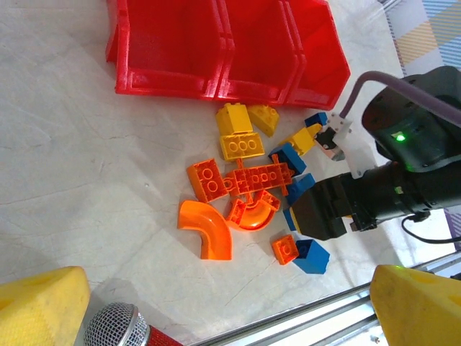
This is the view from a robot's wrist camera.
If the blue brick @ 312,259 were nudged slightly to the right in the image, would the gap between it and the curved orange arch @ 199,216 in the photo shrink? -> no
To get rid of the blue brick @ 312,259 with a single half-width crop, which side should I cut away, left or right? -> right
